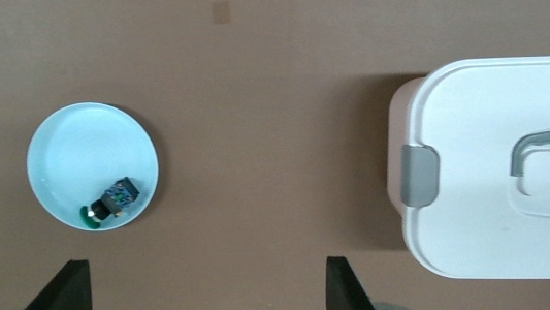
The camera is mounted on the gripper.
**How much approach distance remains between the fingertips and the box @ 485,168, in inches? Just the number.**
9.7

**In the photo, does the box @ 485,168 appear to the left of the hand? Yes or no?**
no

